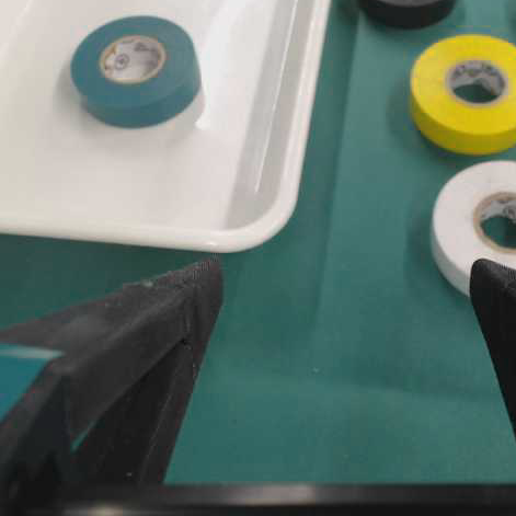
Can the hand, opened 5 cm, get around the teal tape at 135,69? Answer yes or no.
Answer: No
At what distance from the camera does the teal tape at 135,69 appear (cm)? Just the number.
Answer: 41.4
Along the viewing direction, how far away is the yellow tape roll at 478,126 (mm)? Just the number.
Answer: 383
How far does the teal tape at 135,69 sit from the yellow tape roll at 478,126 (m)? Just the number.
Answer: 0.204
